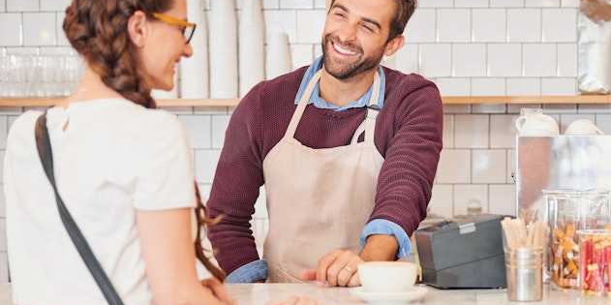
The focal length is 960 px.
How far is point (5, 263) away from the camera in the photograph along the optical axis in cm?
411

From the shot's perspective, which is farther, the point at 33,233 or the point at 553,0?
the point at 553,0

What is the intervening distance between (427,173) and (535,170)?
35 cm

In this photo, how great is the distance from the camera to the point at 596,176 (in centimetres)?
253

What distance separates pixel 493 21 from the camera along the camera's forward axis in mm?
3884

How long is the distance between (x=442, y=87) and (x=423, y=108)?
1.52 meters

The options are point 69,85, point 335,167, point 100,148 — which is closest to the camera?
point 100,148

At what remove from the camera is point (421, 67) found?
3.88 metres

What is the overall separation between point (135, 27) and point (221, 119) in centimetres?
258

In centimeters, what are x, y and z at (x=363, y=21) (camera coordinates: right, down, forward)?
(15, -33, 245)

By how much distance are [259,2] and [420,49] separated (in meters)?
0.68

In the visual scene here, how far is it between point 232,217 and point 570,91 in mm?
1924

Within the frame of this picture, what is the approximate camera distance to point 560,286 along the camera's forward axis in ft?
6.39

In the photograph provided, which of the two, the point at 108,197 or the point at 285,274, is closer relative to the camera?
the point at 108,197

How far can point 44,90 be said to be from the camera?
3774 millimetres

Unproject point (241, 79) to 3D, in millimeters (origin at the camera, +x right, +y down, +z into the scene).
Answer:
(-246, -280, 3723)

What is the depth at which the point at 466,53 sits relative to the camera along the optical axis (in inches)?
154

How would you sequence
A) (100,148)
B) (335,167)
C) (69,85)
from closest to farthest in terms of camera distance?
1. (100,148)
2. (335,167)
3. (69,85)

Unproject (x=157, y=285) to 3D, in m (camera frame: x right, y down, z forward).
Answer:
(-0.22, 0.19, 1.41)

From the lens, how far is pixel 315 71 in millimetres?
2583

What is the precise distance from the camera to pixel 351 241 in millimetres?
2498

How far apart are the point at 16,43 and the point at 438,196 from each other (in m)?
1.86

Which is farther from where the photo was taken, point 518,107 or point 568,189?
point 518,107
